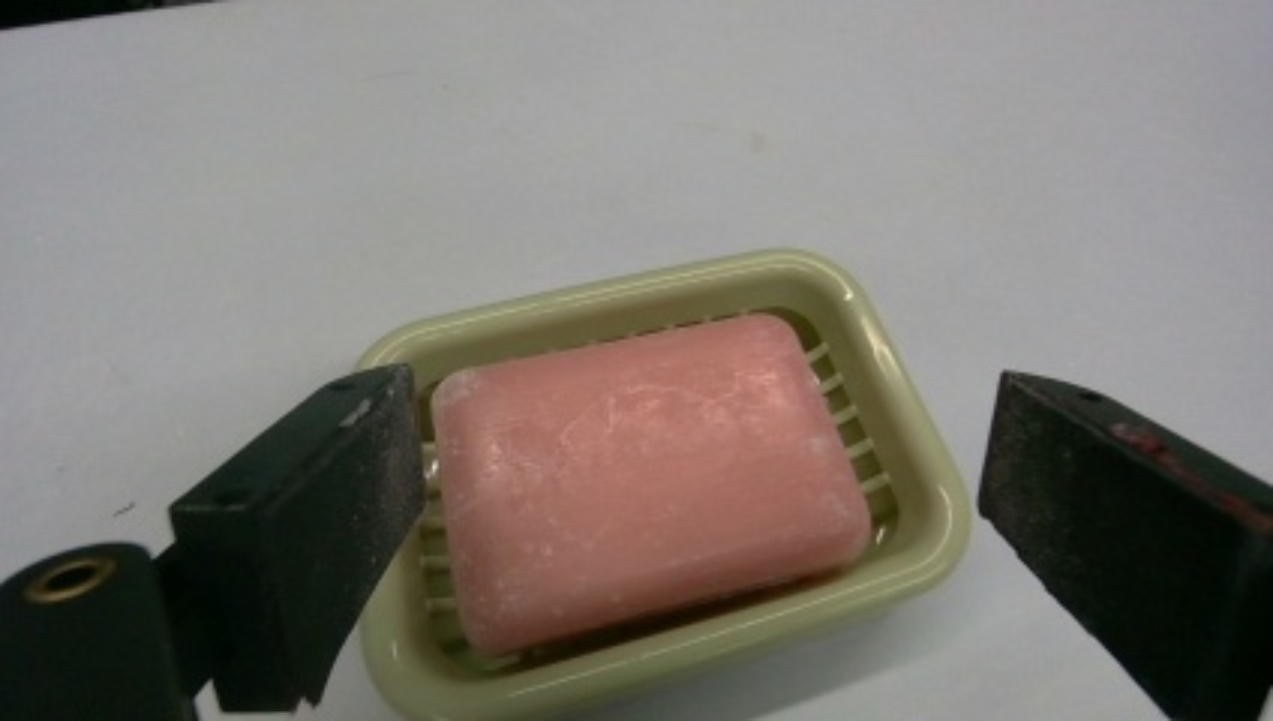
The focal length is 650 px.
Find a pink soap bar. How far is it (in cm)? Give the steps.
Pixel: (647, 470)
Edge pixels: (446, 520), (834, 425)
Apparent size = √((834 − 446)² + (520 − 425)²) = 399 px
True size ≈ 7.4 cm
Distance from the camera = focal length × true size / apparent size = 650 × 7.4 / 399 = 12.1 cm
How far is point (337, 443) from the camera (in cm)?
7.3
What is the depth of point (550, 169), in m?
0.213
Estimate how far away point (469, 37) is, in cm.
24.2
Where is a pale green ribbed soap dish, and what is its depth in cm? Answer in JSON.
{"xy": [914, 452], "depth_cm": 14.0}
